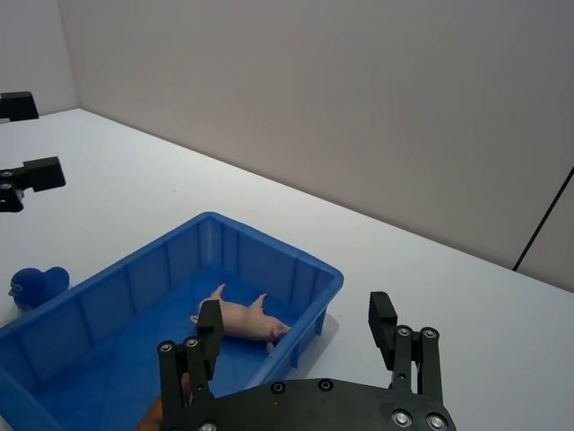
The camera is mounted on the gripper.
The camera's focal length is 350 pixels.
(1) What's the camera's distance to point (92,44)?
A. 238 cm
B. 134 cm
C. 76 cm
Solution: C
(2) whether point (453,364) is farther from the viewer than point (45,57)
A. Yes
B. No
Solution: B
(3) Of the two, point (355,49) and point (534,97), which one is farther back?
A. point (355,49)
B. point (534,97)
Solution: A
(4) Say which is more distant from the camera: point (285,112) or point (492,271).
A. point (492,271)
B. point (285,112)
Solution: B
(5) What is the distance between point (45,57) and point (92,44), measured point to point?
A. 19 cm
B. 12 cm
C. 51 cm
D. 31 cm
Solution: B
